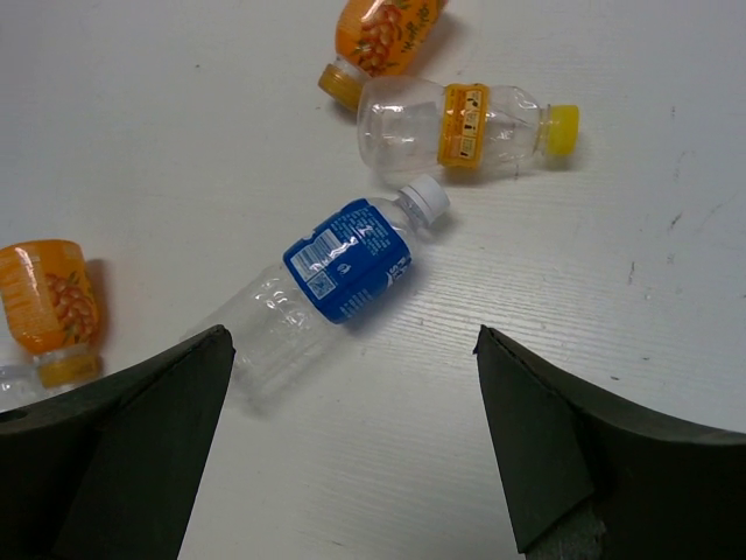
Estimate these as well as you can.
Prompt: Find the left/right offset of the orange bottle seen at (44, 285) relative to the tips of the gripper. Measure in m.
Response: That's 0.258 metres to the left.

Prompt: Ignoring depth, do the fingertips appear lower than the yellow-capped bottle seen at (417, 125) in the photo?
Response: Yes.

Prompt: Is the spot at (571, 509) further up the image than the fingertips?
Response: No.

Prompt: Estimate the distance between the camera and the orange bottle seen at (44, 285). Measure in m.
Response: It's 0.361 metres away.

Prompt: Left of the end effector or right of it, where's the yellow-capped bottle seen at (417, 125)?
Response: Should be right.

